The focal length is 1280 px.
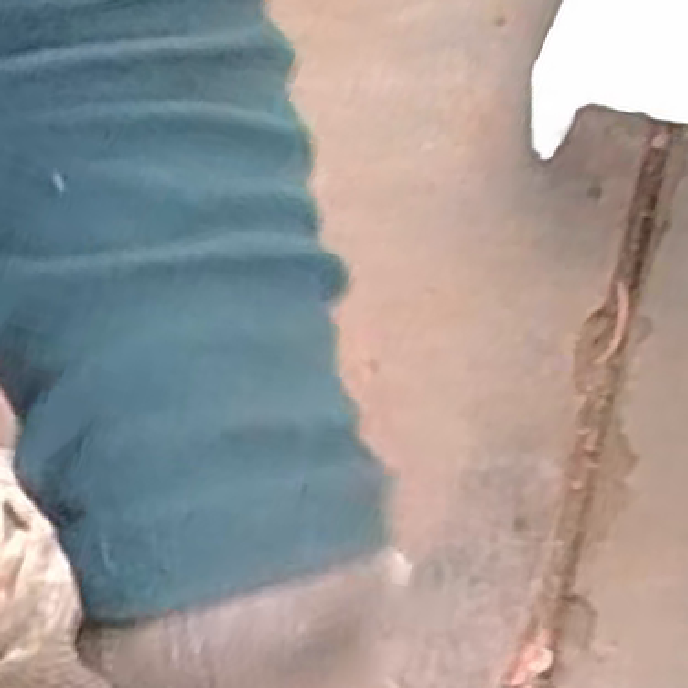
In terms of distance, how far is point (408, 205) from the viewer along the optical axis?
0.604 m

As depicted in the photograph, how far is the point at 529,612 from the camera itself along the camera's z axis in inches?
21.30

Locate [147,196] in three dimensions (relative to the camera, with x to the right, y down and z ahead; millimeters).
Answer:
(-37, -28, 243)

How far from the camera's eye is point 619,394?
1.877 ft

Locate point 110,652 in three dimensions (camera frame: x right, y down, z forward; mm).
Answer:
(-42, 55, 243)

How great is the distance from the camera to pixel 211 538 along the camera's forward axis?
0.240 metres

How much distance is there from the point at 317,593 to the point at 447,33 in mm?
445

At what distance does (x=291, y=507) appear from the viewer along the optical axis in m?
0.245

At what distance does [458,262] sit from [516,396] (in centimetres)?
6.9

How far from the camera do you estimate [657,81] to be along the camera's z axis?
0.568 metres

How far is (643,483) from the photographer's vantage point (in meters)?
0.555

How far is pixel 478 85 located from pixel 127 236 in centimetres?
40.3

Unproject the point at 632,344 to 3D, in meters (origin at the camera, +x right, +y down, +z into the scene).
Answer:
(0.130, 0.000, 0.579)

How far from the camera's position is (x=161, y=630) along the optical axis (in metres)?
0.236

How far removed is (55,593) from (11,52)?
281mm

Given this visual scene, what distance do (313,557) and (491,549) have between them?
0.313 m

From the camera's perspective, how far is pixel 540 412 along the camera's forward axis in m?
0.569
